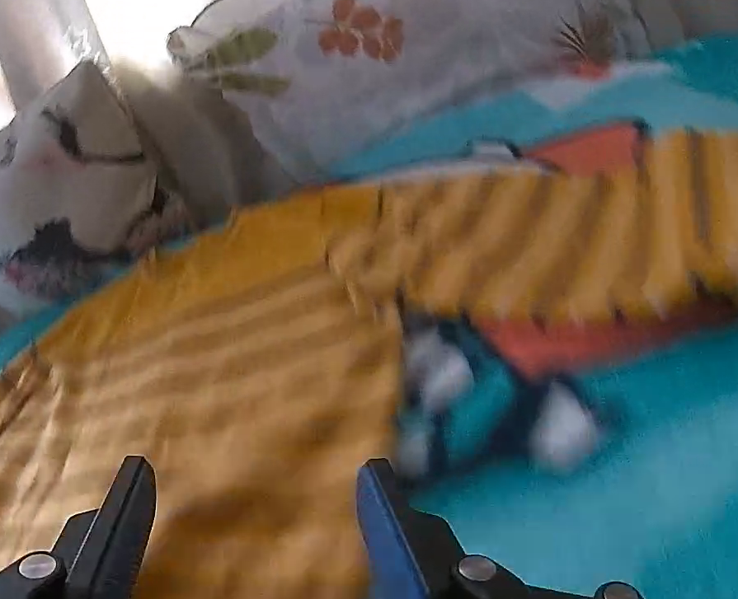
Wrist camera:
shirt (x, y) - (x=213, y=362)
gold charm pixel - No gold charm in this image
